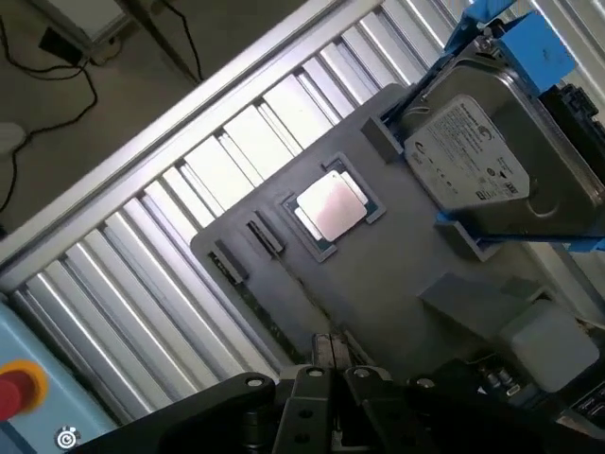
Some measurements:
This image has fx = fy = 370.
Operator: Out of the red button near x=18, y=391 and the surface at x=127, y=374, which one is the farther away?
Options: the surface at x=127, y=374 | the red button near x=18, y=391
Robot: the surface at x=127, y=374
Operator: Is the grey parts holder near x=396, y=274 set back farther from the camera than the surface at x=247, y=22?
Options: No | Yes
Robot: No
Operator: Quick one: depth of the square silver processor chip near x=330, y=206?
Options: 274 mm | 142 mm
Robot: 274 mm
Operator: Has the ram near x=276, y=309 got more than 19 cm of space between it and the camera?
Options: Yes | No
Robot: Yes
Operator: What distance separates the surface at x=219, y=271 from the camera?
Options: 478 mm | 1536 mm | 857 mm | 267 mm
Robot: 267 mm
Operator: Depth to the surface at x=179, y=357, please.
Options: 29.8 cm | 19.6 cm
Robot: 29.8 cm
